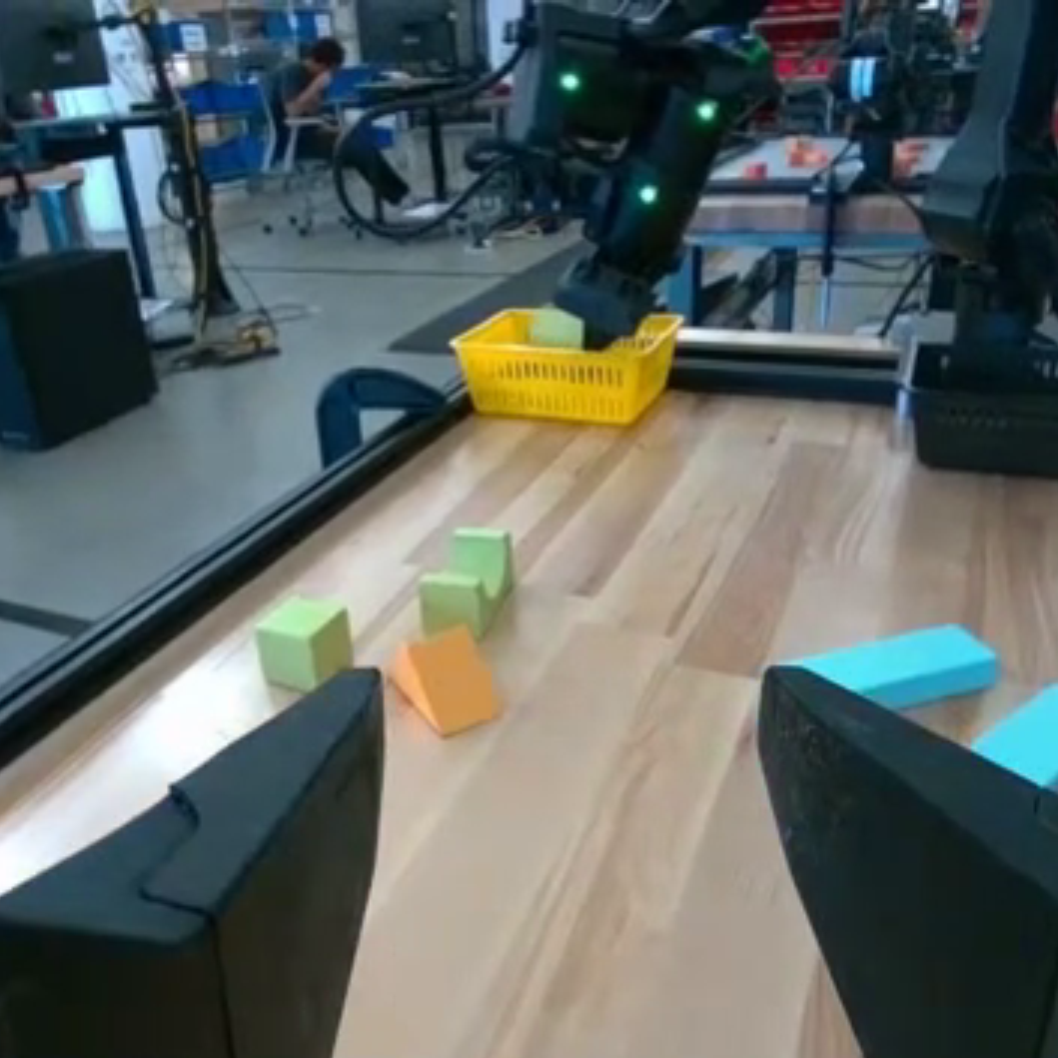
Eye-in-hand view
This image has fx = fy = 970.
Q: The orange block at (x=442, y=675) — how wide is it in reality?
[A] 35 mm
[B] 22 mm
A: [A]
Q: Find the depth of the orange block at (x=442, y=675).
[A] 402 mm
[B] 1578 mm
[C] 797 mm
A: [A]
